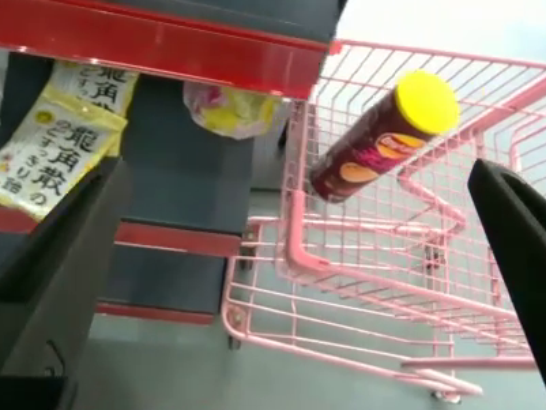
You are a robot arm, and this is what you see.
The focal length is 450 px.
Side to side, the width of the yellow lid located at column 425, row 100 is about 7 centimetres.
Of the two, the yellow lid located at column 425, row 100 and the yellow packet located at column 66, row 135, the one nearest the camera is the yellow lid.
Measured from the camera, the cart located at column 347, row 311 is 114 centimetres away.
